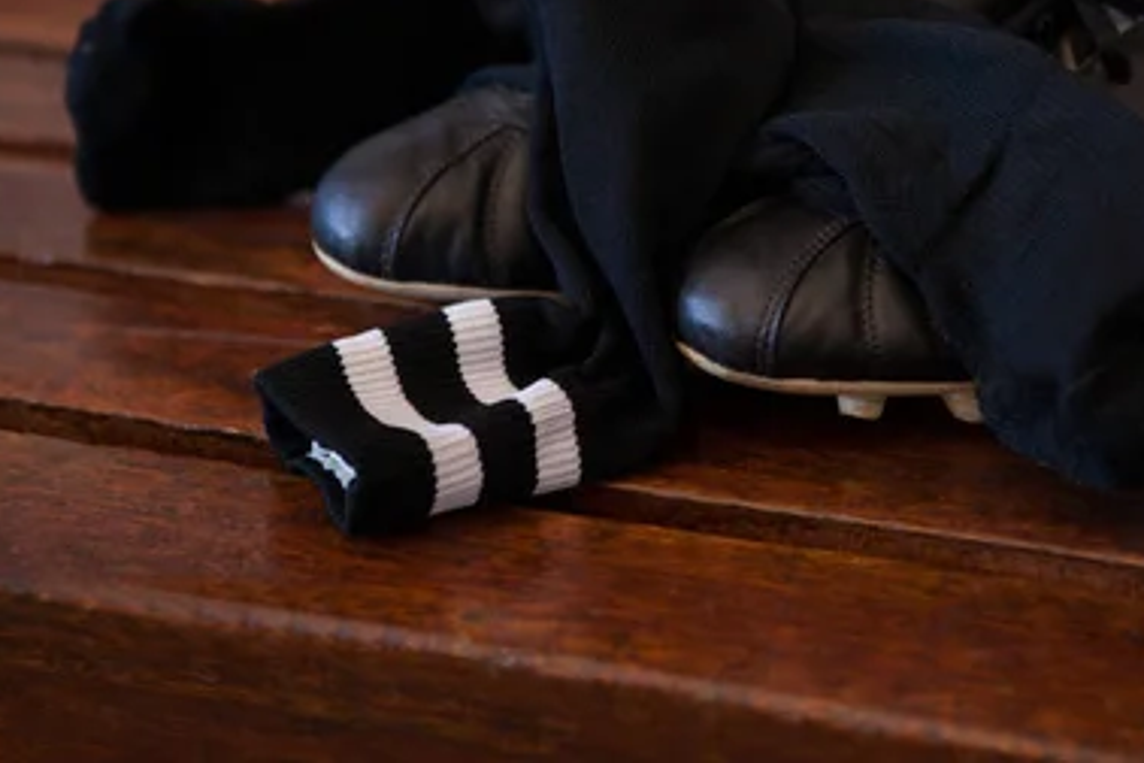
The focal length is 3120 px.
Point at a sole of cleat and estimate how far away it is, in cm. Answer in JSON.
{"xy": [848, 392], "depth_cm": 69.0}
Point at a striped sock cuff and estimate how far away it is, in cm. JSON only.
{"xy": [443, 413], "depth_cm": 68.6}
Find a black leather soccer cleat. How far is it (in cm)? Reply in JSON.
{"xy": [476, 137], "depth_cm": 74.8}
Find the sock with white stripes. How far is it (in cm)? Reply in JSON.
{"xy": [839, 116], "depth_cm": 69.9}
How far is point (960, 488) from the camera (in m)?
0.69
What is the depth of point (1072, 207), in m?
0.67
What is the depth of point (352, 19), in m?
0.82
